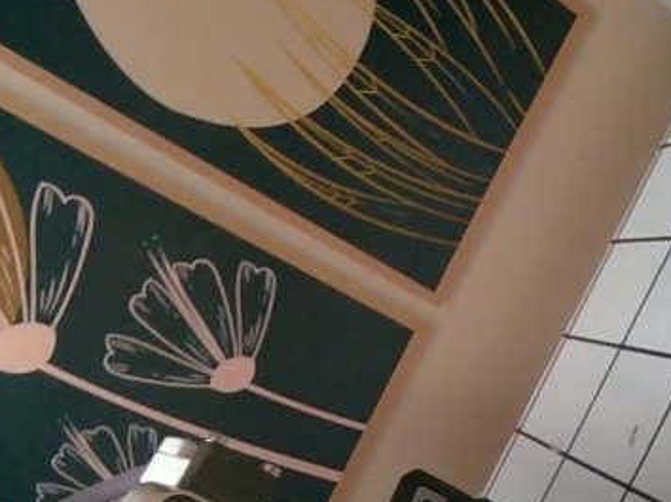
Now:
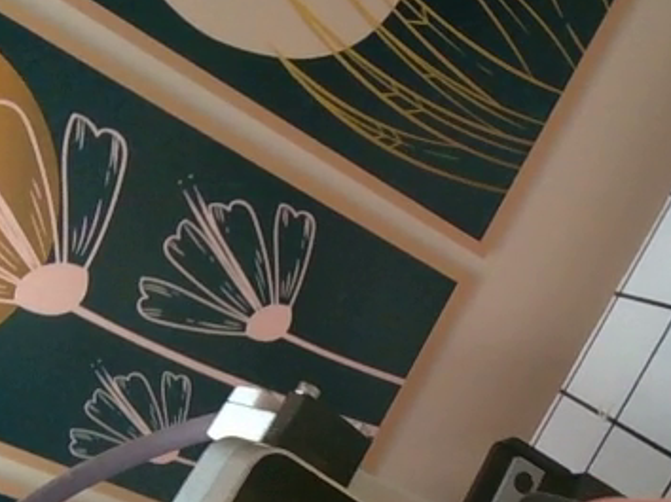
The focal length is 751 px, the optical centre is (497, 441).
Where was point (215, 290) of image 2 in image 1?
[179, 345]
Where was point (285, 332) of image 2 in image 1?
[248, 383]
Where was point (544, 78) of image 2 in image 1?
[489, 140]
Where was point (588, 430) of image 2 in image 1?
[542, 465]
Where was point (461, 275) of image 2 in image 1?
[417, 324]
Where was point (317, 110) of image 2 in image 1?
[275, 174]
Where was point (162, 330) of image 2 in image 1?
[128, 385]
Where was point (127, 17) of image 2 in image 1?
[93, 94]
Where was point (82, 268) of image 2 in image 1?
[49, 327]
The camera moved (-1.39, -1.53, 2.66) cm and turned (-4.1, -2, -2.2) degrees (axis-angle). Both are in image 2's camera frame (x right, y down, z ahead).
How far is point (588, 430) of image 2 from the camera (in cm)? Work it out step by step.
In image 1: (542, 465)
Lens distortion: small
Corrected for the turn = (542, 465) rotated by (4.1, 2, 2.2) degrees = (568, 413)
Parallax in x = 568 - 588 = -20 px
Pixels from centre = 568 - 497 = 71 px
Depth = (focal length * move right - pixels from centre * move ahead) / parallax = (751 * (-1.39) - 71 * 2.66) / (-20) = (-1043.89 - 188.86) / (-20) = -1232.75 / (-20) = 61.6 cm
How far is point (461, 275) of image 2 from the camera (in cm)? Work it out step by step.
In image 1: (417, 324)
Lens distortion: small
Corrected for the turn = (417, 324) rotated by (4.1, 2, 2.2) degrees = (448, 266)
Parallax in x = 448 - 461 = -13 px
Pixels from centre = 448 - 497 = -49 px
Depth = (focal length * move right - pixels from centre * move ahead) / parallax = (751 * (-1.39) - (-49) * 2.66) / (-13) = (-1043.89 - (-130.34)) / (-13) = -913.55 / (-13) = 70.3 cm
